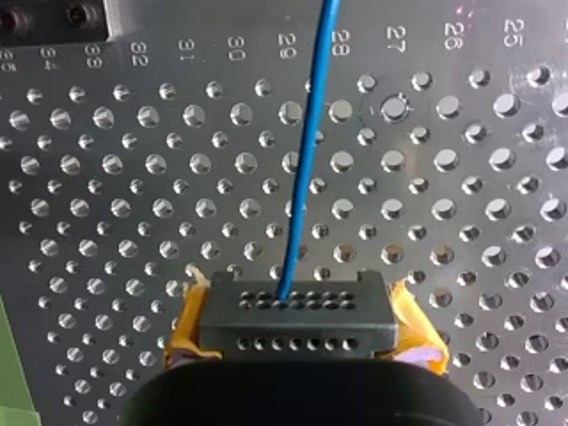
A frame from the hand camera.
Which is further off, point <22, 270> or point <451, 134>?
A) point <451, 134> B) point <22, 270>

B

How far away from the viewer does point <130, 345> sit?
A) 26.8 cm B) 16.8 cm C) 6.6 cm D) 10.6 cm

A

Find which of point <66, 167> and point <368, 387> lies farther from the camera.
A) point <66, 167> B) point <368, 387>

A

